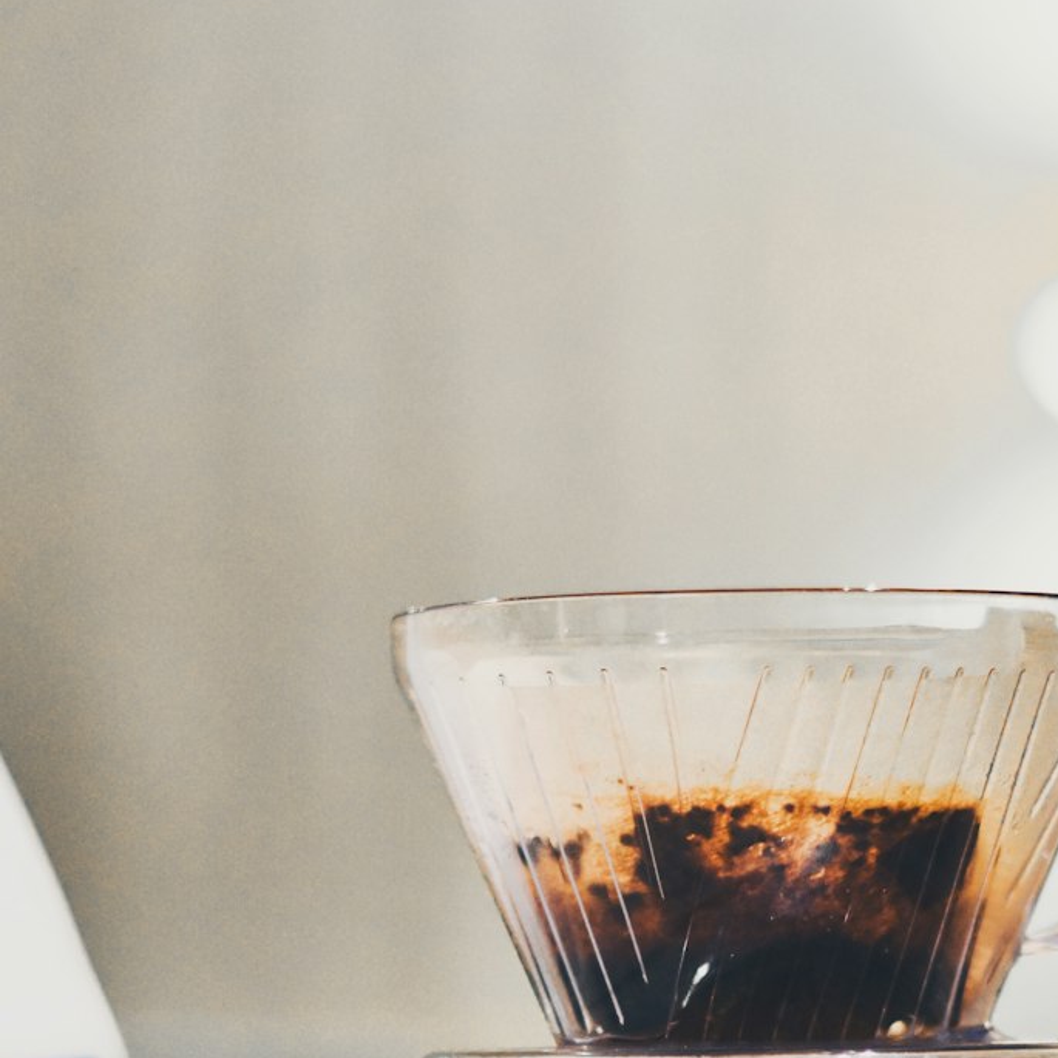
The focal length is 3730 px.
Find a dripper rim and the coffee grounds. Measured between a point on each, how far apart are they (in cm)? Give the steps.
Dripper rim: at (774, 593), depth ≈ 54.3 cm
Coffee grounds: at (768, 919), depth ≈ 53.5 cm
Gap across the image ≈ 4.8 cm
Depth gap = 54.3 - 53.5 = 0.8 cm
Distance = sqrt(gap across the image^2 + depth gap^2) = sqrt(4.8^2 + 0.8^2) = 4.9 cm
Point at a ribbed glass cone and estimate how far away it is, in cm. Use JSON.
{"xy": [765, 794], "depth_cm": 53.7}
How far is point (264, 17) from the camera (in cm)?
69.6
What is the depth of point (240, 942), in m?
0.696
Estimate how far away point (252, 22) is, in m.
0.696
